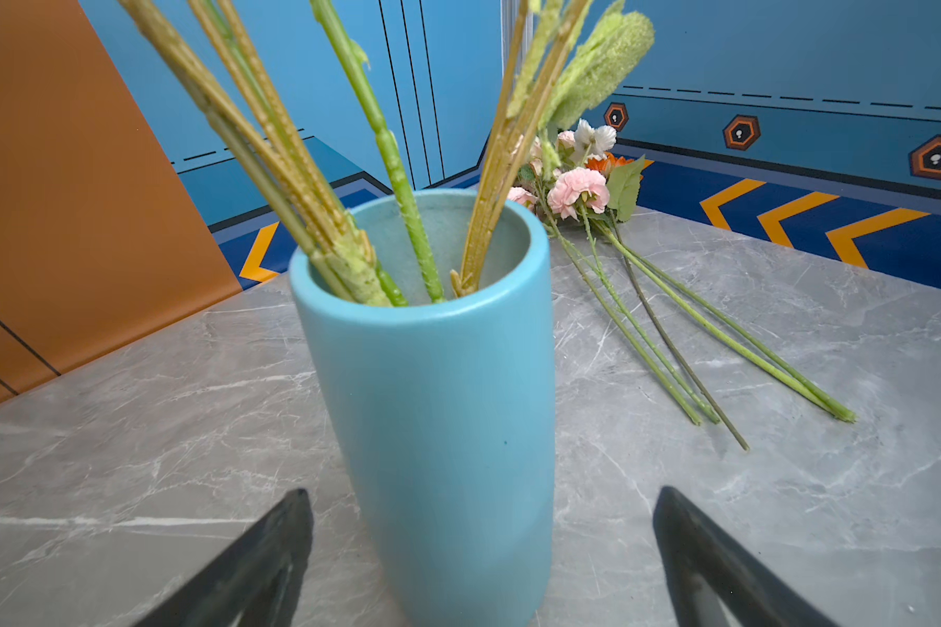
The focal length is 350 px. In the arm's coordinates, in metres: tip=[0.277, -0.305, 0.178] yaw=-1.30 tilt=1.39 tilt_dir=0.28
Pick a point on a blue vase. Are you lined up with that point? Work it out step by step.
Blue vase: at (435, 377)
Where the gripper would land if lowered straight down: below the picture
Gap right in the picture ~ -0.008 m
Gap up in the picture ~ 0.011 m
Picture right, in the arm's axes = (cos(yaw), sin(yaw)) = (cos(-1.30), sin(-1.30)) = (0.267, -0.964)
Picture up, in the arm's axes = (-sin(yaw), cos(yaw)) = (0.964, 0.267)
Move = gap right * picture right + gap up * picture up = -0.008 * (0.267, -0.964) + 0.011 * (0.964, 0.267) = (0.008, 0.011) m
New position = tip + move = (0.277, -0.305) + (0.008, 0.011) = (0.285, -0.294) m
Distance to move = sqrt(0.008**2 + 0.011**2) = 0.014 m
Lined up (within 0.02 m)? 0.014 < 0.02, so yes
